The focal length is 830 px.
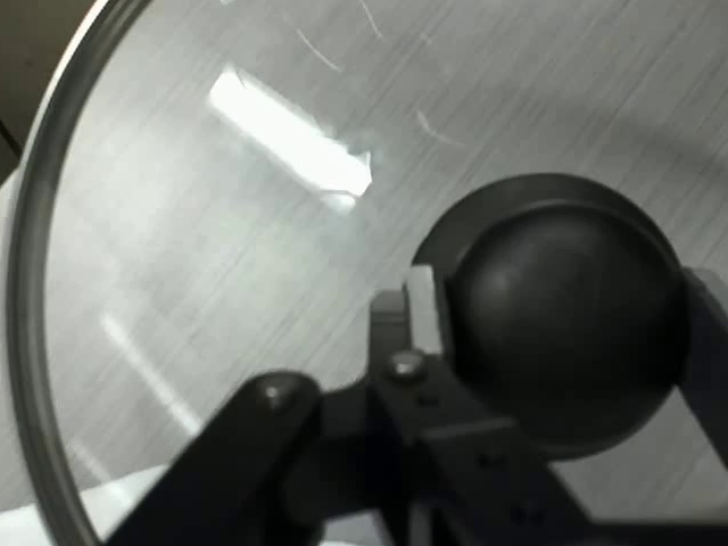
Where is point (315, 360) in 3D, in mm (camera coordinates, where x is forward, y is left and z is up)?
(250, 14, -26)

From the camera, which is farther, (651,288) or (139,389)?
(139,389)

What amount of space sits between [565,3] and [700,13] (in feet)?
0.136

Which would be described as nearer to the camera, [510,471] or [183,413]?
[510,471]

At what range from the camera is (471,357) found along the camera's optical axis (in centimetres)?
15.2

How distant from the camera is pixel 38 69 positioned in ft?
3.564

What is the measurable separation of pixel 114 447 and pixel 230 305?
5.3cm

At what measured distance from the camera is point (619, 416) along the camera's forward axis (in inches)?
6.03

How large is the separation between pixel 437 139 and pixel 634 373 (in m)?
0.120

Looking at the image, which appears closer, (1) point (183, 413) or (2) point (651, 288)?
(2) point (651, 288)

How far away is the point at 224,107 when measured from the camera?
258 millimetres

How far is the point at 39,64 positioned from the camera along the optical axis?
108.6cm

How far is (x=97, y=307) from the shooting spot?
25.6 cm

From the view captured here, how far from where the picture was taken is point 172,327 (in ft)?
0.833

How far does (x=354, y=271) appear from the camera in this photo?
251 millimetres

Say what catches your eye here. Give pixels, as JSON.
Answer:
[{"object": "glass lid", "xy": [527, 135]}]

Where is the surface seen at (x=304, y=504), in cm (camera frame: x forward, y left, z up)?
(11.6, 0.8, -3.2)

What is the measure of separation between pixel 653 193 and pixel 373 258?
0.283 feet
